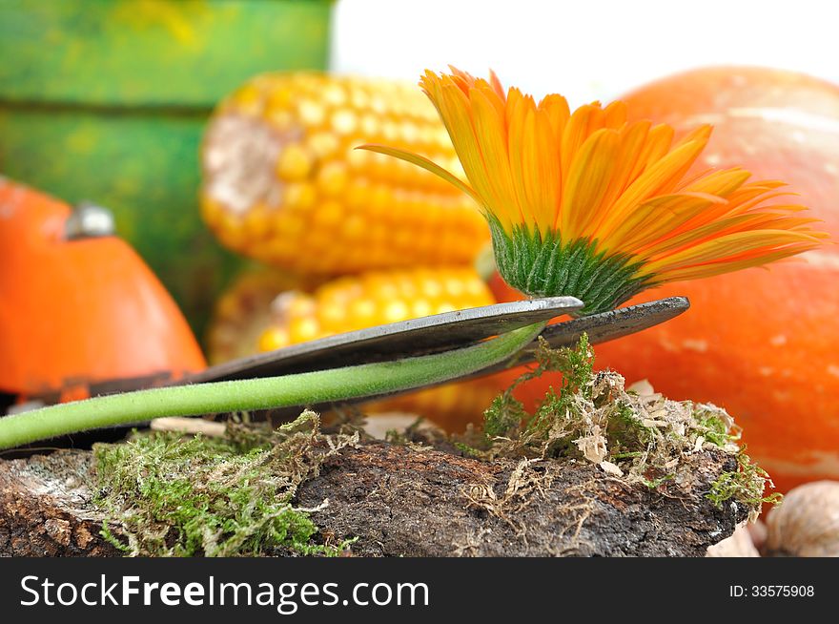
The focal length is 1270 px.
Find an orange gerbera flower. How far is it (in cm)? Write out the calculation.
Location: (602, 194)
Endpoints: (369, 148), (819, 243)
Size in pixels = √((819 - 369)² + (243 - 148)²) = 460 px
Physical size ≈ 7.0 cm
Distance = focal length × physical size / size in pixels = 1270 × 7.0 / 460 = 19.3 cm
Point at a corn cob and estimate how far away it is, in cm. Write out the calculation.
Location: (333, 181)
Endpoints: (204, 144), (481, 218)
Size in pixels = √((481 - 204)² + (218 - 144)²) = 287 px
Physical size ≈ 8.5 cm
Distance = focal length × physical size / size in pixels = 1270 × 8.5 / 287 = 37.6 cm
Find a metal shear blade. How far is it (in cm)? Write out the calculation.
Location: (448, 335)
Endpoints: (181, 381), (688, 304)
Size in pixels = √((688 - 181)² + (381 - 304)²) = 513 px
Physical size ≈ 8.3 cm
Distance = focal length × physical size / size in pixels = 1270 × 8.3 / 513 = 20.5 cm
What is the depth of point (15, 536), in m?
0.196
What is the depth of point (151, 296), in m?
0.316
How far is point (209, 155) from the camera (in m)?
0.379
